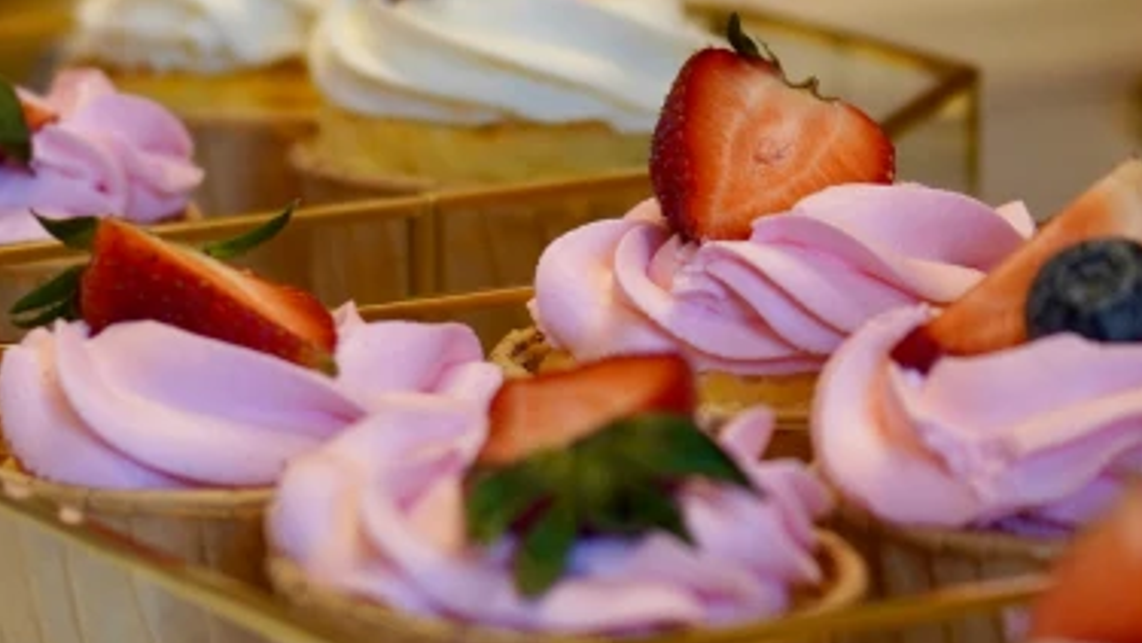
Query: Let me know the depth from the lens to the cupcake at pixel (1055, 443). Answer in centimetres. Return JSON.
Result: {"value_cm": 71.3}
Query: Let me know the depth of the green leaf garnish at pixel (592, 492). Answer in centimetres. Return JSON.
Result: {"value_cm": 67.2}
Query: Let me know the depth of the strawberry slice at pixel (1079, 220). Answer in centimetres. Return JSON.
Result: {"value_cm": 73.8}
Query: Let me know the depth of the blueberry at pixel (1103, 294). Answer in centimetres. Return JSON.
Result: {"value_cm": 72.0}
